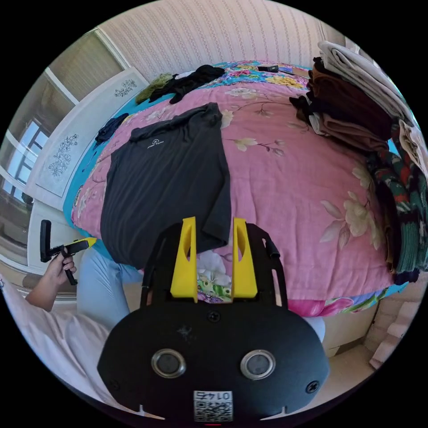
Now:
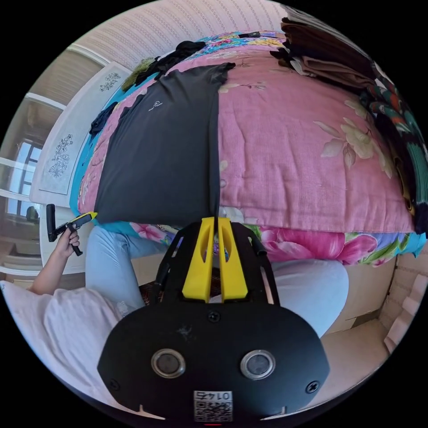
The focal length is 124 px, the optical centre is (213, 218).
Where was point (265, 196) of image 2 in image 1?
hidden
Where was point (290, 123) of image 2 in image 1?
[300, 203]
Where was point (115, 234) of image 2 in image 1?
[109, 261]
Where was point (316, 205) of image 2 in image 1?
[306, 283]
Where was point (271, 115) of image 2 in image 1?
[285, 191]
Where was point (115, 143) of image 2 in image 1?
[120, 167]
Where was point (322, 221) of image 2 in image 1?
[308, 293]
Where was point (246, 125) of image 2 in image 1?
[260, 201]
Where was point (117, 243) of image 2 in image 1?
[111, 271]
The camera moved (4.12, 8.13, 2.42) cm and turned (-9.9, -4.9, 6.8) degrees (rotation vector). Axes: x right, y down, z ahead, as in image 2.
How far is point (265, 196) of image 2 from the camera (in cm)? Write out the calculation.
In image 1: hidden, so can't triangulate
Depth ≈ 16.8 cm
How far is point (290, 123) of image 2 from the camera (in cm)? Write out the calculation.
In image 1: (300, 203)
Lens distortion: too large to triangulate
Depth ≈ 15.0 cm
